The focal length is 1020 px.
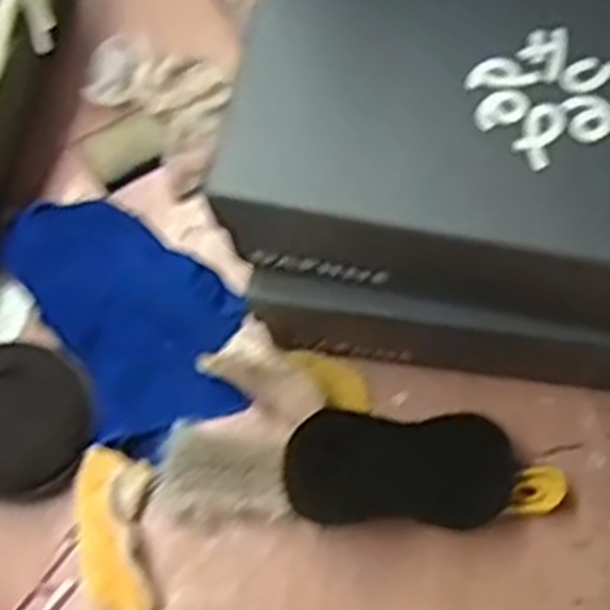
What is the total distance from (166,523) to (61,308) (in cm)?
14.9

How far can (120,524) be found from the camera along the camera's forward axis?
584 millimetres

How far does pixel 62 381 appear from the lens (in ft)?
2.006

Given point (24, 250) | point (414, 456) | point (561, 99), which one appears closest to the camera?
point (561, 99)

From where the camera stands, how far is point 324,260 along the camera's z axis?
533mm

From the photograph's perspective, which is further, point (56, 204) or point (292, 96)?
point (56, 204)

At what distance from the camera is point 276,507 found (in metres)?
0.594

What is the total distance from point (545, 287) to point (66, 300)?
0.307 meters

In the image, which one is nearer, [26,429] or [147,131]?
[26,429]

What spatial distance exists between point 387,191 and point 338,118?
0.044 metres

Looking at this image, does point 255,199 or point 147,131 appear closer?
point 255,199

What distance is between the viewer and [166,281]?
25.47 inches

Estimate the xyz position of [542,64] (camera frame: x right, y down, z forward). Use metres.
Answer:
(0.115, -0.117, 0.486)

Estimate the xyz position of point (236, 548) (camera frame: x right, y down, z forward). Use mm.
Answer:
(-40, 143, 605)

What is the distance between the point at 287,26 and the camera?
1.631 feet

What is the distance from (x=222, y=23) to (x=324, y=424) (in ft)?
1.042

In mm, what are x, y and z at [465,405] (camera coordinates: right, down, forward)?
(99, 61, 620)

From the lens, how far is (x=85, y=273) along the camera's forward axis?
649 mm

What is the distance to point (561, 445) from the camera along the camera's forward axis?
24.03 inches

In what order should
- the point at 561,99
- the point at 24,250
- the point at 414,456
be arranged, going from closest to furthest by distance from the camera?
1. the point at 561,99
2. the point at 414,456
3. the point at 24,250

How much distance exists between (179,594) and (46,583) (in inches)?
3.05

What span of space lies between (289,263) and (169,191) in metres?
0.166

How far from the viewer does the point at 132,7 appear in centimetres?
73.7
